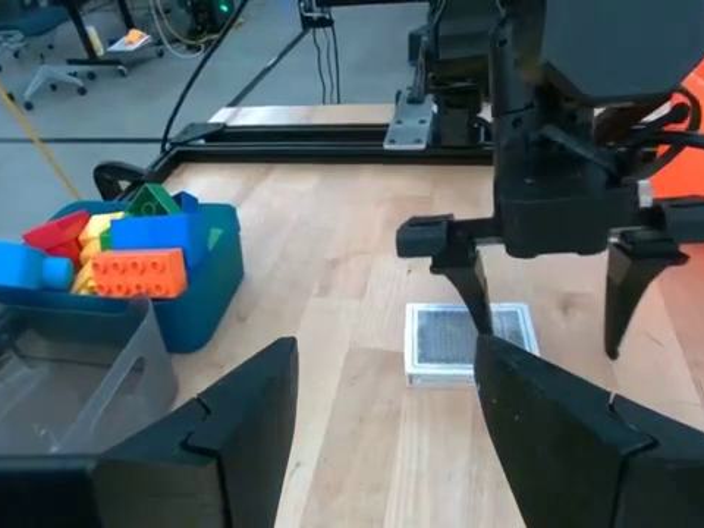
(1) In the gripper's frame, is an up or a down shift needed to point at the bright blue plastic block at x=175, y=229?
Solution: down
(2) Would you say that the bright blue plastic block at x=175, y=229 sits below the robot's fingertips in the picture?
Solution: no
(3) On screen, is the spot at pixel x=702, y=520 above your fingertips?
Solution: no
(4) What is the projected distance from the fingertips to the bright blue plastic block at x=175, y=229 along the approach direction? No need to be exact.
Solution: about 233 millimetres
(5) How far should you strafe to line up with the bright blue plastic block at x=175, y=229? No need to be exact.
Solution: left 129 millimetres
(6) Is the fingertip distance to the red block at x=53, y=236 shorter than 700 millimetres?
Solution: yes
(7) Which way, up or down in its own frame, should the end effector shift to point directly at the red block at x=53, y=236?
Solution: down
